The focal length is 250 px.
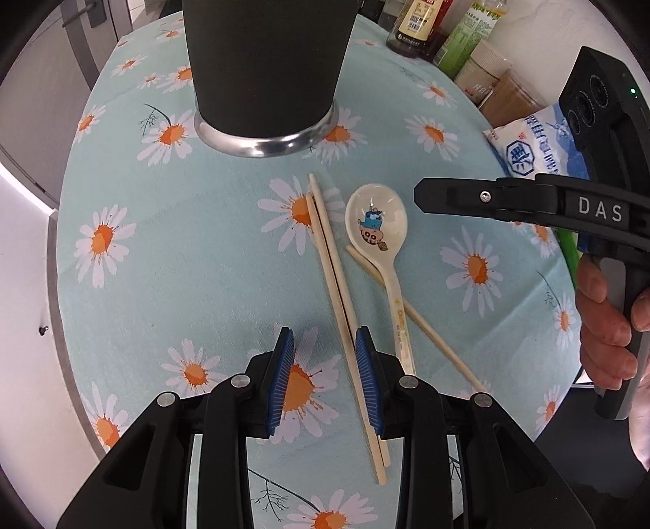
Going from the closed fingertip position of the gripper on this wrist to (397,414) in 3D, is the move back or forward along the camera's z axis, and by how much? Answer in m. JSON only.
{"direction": "back", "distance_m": 0.063}

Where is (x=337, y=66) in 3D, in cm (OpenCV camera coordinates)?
(0.7, -13.4, 12.3)

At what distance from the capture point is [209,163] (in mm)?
151

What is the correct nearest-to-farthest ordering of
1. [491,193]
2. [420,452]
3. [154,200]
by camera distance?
[420,452] < [491,193] < [154,200]

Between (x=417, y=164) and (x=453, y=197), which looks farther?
(x=417, y=164)

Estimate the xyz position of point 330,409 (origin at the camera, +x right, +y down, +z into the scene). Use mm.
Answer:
(2, 76, 125)

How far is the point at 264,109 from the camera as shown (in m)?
0.128

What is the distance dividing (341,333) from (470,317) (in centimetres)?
9.6

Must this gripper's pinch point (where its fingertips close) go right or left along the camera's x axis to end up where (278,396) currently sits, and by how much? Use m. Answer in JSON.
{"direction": "left", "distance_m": 0.017}

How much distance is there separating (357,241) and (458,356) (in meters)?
0.103

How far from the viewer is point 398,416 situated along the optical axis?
0.067 m

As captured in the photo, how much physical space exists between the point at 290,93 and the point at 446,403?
0.172 metres

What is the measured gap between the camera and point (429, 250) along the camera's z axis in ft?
0.532

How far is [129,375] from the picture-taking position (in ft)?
0.351

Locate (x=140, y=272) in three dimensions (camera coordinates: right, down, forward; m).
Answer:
(-0.115, 0.000, 0.124)

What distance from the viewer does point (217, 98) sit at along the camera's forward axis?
117mm

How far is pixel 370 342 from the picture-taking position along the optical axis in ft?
0.348

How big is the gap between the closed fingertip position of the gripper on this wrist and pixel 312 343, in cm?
0.9

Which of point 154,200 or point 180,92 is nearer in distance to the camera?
point 154,200

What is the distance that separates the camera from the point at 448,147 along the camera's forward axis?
19.7 cm

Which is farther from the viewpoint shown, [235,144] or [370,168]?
[370,168]

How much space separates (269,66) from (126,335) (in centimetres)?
17.3

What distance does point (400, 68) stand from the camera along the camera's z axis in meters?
0.230

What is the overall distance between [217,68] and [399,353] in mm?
191

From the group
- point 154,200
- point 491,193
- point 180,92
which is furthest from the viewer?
point 180,92

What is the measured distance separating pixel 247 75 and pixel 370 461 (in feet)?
0.762

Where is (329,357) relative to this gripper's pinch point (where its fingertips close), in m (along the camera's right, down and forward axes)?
(0.002, 0.012, 0.002)
